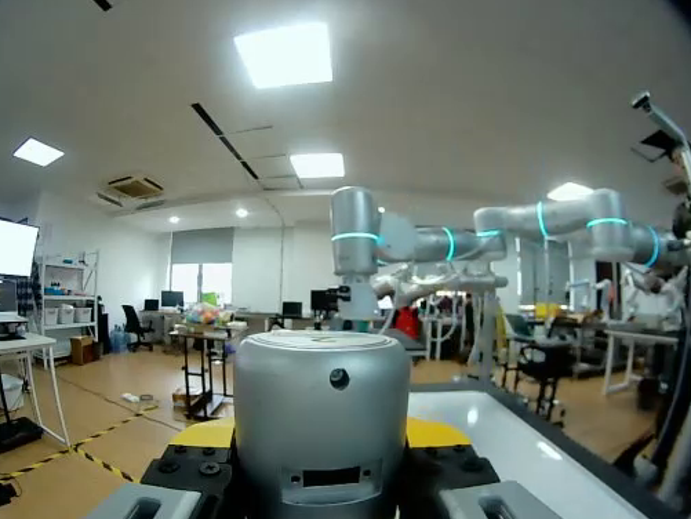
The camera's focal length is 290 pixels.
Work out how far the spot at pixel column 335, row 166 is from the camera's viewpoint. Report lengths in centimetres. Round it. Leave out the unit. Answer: 344
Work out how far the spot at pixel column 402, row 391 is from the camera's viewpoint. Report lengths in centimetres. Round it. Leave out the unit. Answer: 7
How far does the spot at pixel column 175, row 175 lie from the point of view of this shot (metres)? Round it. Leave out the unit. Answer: 3.28
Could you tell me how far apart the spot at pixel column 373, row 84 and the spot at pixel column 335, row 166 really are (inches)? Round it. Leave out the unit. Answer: 59
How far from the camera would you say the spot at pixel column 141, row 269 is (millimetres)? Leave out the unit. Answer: 4599
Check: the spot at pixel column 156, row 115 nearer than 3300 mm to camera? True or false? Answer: true
